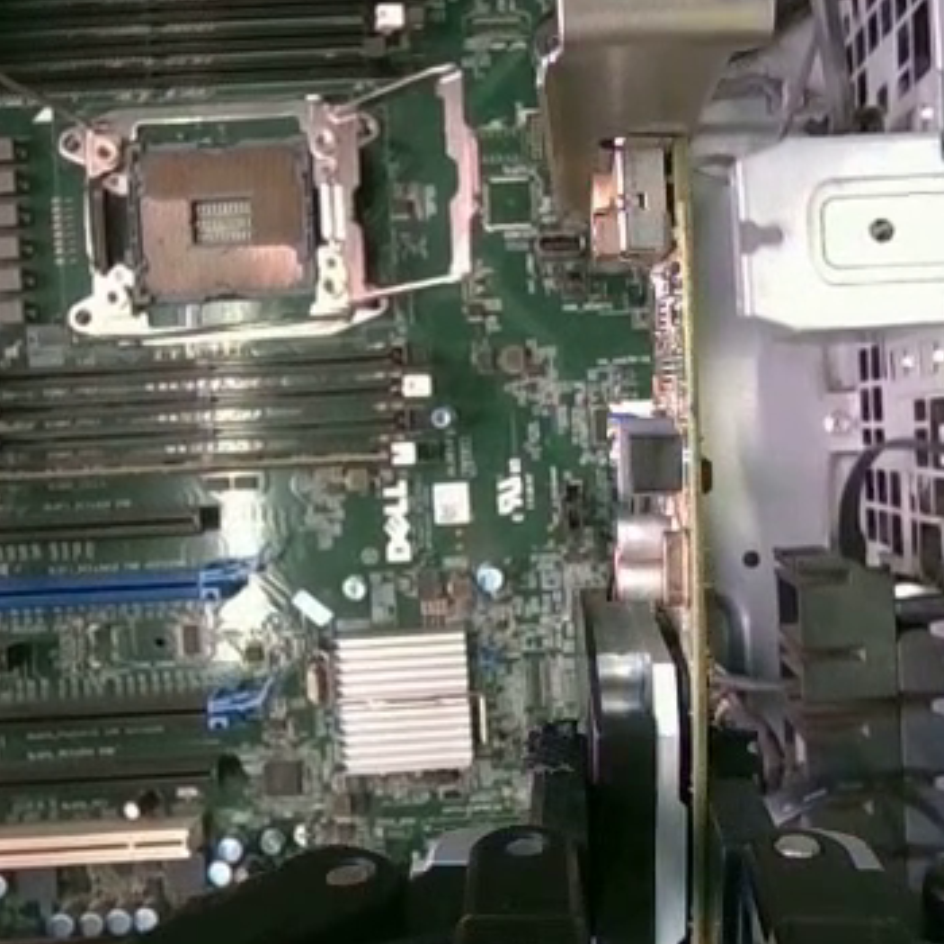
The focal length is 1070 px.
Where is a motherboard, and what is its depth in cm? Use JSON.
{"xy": [222, 365], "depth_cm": 34.5}
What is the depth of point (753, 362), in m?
0.365
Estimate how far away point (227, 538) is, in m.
0.348
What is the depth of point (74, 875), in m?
0.349
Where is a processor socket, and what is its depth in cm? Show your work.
Location: (222, 211)
Endpoints: (140, 225), (307, 217)
Apparent size = √((307 − 140)² + (225 − 217)²) = 167 px
Actual size ≈ 5.4 cm
Depth = focal length × actual size ÷ apparent size = 1070 × 5.4 ÷ 167 = 34.6 cm
